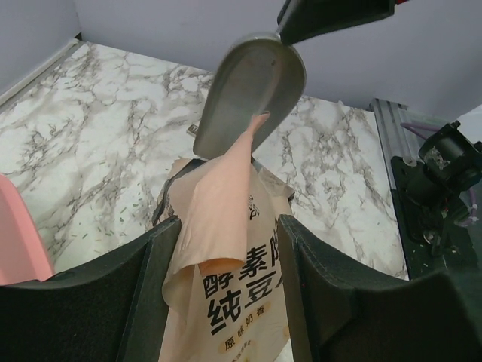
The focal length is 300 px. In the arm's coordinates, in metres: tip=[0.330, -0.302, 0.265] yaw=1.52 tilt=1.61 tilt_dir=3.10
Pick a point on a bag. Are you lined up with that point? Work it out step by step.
Bag: at (241, 302)
Going straight down, the gripper lands at: (229, 221)
Error right in the picture ~ 0.018 m
Error up in the picture ~ -0.009 m
Picture right, in the arm's axes = (cos(yaw), sin(yaw)) = (cos(1.52), sin(1.52)) = (0.051, 0.999)
Picture up, in the arm's axes = (-sin(yaw), cos(yaw)) = (-0.999, 0.051)
Move = error right * picture right + error up * picture up = 0.018 * (0.051, 0.999) + (-0.009) * (-0.999, 0.051) = (0.010, 0.018) m
New position = tip + move = (0.330, -0.302) + (0.010, 0.018) = (0.340, -0.284) m
Distance to move = sqrt(0.010**2 + 0.018**2) = 0.021 m
Lined up (within 0.02 m)? 0.021 >= 0.02, so no
